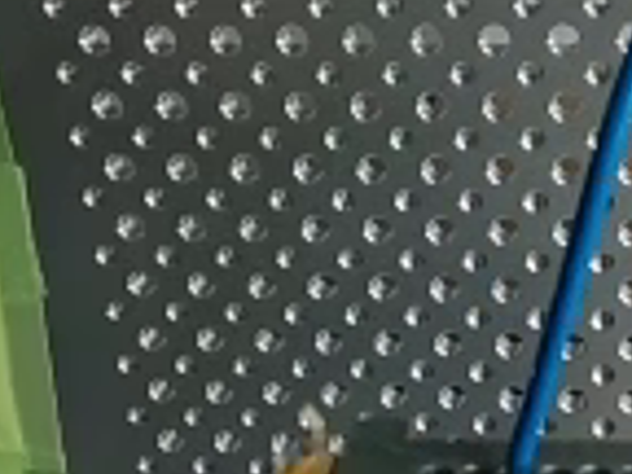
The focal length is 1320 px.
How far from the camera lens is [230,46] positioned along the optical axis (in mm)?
407

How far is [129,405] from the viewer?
1.531 feet

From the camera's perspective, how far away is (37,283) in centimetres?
45.5

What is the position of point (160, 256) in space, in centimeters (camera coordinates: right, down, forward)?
(-5.0, 0.7, 44.2)

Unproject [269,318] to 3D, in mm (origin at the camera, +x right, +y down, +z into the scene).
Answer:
(-15, 27, 439)

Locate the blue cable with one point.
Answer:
(625, 103)

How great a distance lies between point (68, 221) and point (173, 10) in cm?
8.1

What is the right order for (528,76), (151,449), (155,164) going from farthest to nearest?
(151,449), (155,164), (528,76)

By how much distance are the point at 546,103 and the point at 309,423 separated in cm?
14.1

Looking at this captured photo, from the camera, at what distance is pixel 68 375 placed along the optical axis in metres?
0.468

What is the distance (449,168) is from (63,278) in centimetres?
13.6

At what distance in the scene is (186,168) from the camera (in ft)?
1.404

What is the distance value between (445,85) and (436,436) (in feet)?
0.399

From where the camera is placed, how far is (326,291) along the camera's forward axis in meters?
0.432

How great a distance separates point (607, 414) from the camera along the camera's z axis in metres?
0.421

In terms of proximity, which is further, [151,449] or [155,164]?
[151,449]

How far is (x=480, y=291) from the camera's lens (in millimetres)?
416
